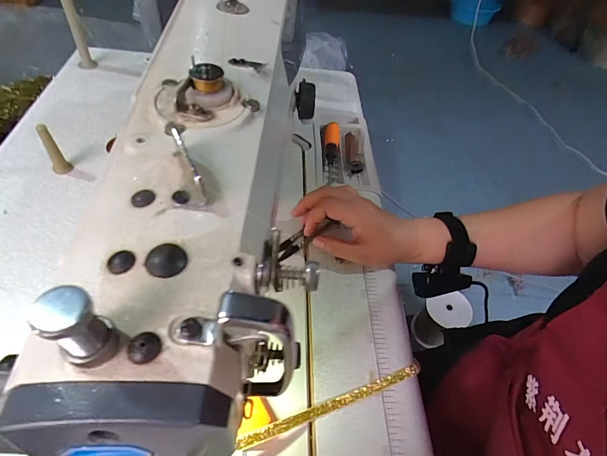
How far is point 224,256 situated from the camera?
160 millimetres

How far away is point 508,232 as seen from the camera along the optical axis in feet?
1.376

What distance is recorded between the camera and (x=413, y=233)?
0.425 m

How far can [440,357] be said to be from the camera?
1.683 feet

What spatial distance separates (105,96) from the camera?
0.592 metres

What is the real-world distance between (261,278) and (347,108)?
543 millimetres

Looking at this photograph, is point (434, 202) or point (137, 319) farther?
point (434, 202)

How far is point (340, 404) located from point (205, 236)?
24.0 centimetres

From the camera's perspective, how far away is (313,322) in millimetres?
378

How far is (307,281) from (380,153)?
5.763 feet

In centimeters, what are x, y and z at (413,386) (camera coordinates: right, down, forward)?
(10.6, 15.3, 34.9)

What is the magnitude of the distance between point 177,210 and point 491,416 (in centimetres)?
44.2

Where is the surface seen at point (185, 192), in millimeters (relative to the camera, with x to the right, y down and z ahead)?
(-56, -17, 173)

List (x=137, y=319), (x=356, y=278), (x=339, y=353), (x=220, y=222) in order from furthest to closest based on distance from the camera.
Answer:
(x=356, y=278), (x=339, y=353), (x=220, y=222), (x=137, y=319)

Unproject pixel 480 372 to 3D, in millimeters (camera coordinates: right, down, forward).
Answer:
(223, 181, 454)

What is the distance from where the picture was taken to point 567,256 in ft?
1.391

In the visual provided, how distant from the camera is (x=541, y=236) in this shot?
0.416 m

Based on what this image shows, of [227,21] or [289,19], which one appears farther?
[289,19]

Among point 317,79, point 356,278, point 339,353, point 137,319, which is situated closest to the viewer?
point 137,319

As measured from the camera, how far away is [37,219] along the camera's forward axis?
41.8cm

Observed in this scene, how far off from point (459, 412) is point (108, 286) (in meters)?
0.444

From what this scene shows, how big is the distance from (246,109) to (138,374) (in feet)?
0.524

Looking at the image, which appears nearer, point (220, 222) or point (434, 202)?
point (220, 222)
